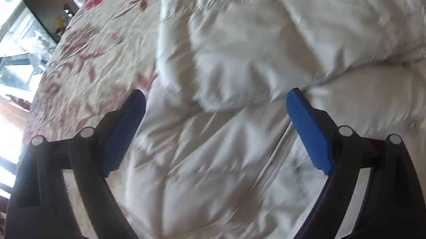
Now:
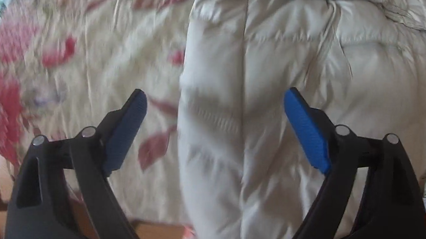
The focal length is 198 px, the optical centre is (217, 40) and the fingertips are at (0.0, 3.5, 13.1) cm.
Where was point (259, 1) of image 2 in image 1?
[194, 124]
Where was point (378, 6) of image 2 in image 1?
[383, 63]
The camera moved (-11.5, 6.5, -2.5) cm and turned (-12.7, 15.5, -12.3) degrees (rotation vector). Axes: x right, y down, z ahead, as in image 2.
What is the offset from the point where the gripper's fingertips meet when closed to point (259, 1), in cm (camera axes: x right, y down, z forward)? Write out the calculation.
Match in image 1: (194, 124)
Lens distortion: small
With the camera's turn undone = (194, 124) rotated by (12.7, -15.5, 12.3) degrees = (127, 68)
Disparity in x = 127 − 259 = -132 px
Pixels from centre = 127 − 217 = -90 px
Depth = (focal length × move right − pixels from centre × move ahead) ÷ disparity = (198 × (-11.5) − (-90) × (-2.5)) ÷ (-132) = (-2277 − 225) ÷ (-132) = -2502 ÷ (-132) = 19.0 cm
Right of the camera ≈ 4.2 cm
Down from the camera ≈ -3.9 cm
Offset = (right, down, depth) − fingertips = (4.2, -3.9, 19.0) − (0.0, 3.5, 13.1) = (4.2, -7.4, 5.9) cm
Between the fingers? no
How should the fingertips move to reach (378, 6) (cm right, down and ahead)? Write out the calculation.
Match in image 1: (383, 63)
Lens distortion: too large to triangulate
Estimated depth ≈ 20.7 cm
Right of the camera ≈ 22.8 cm
Down from the camera ≈ -4.8 cm
Offset = (right, down, depth) − fingertips = (22.8, -4.8, 20.7) − (0.0, 3.5, 13.1) = (22.8, -8.3, 7.6) cm
Between the fingers? no
